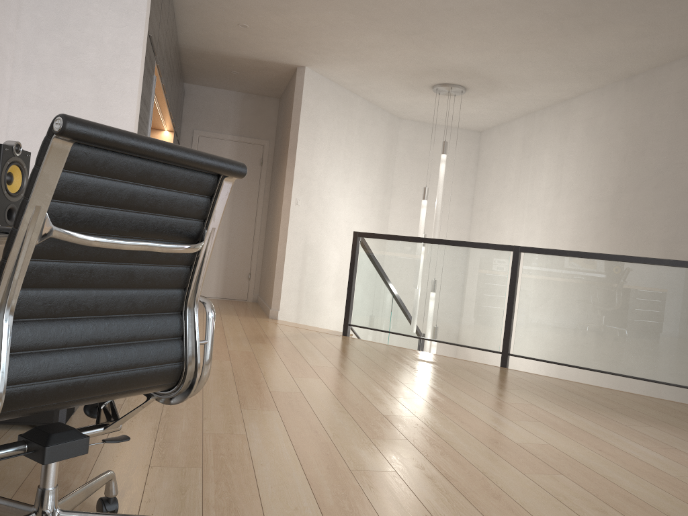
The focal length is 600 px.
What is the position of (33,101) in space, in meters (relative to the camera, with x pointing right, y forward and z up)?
(-1.57, 3.00, 0.79)

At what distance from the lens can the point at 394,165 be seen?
8.21m

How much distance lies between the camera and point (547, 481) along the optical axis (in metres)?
2.34

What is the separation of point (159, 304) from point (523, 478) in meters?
1.68

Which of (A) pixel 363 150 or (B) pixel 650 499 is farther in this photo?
(A) pixel 363 150

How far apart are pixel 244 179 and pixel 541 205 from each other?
12.1 ft

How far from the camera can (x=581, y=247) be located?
19.6 feet

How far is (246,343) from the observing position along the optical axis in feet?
15.4

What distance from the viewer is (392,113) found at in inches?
315

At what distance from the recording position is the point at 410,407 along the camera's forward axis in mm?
3254

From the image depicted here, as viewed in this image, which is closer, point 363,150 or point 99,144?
point 99,144

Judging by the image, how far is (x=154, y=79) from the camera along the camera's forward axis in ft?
12.6

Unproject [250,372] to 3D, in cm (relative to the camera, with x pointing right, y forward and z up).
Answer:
(-58, 368, -71)

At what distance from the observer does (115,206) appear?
3.85 ft

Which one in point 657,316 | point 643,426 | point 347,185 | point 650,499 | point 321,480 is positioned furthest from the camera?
point 347,185

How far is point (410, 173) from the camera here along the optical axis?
8.29 meters

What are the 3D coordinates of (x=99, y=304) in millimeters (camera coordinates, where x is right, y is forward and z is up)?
(-502, 1226, -95)

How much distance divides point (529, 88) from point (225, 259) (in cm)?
420

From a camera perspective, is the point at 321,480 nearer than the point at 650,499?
Yes

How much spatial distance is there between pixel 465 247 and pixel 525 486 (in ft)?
9.94

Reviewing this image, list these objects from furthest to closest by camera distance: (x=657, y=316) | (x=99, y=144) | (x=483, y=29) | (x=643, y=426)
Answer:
(x=483, y=29) > (x=657, y=316) > (x=643, y=426) > (x=99, y=144)

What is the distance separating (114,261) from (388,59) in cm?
504

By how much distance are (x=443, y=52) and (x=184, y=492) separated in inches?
182
